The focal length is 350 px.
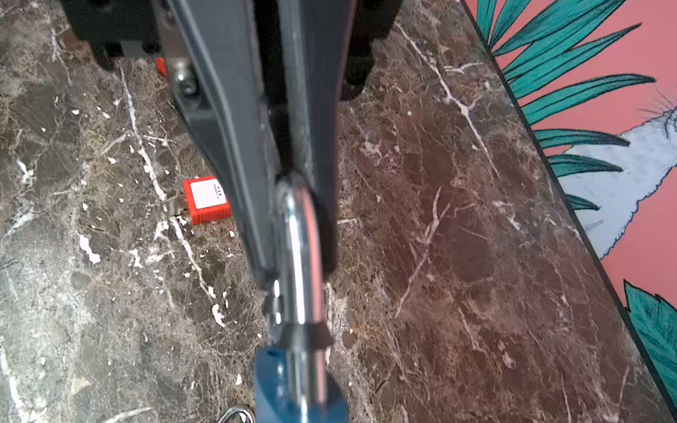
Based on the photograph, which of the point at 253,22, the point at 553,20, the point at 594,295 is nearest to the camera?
the point at 253,22

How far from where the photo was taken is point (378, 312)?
36.6 centimetres

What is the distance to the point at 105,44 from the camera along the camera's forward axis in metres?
0.106

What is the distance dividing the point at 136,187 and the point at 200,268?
4.12 inches

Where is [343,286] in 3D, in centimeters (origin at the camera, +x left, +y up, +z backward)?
(-0.3, -7.4, -36.5)

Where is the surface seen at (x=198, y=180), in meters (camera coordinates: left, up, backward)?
(0.141, 0.028, -0.339)

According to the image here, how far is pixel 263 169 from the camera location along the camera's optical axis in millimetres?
71

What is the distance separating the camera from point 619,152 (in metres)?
0.501

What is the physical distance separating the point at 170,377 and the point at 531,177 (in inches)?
19.41

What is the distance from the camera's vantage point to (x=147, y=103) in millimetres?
380

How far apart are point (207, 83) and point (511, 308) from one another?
42.8cm

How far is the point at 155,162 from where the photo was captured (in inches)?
13.92

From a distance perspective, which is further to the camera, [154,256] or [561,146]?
[561,146]

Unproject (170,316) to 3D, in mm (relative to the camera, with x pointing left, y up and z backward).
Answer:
(154, -90, -296)

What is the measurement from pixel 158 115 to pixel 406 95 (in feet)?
1.059

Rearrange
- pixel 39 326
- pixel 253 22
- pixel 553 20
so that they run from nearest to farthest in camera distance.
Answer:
pixel 253 22, pixel 39 326, pixel 553 20

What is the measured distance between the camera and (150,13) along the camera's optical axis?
101 millimetres

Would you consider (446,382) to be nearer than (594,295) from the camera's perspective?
Yes

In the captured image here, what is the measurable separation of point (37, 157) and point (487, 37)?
2.196 ft

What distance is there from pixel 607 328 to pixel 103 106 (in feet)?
2.020

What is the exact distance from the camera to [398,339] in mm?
360

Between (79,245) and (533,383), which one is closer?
(79,245)

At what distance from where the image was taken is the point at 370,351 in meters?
0.346
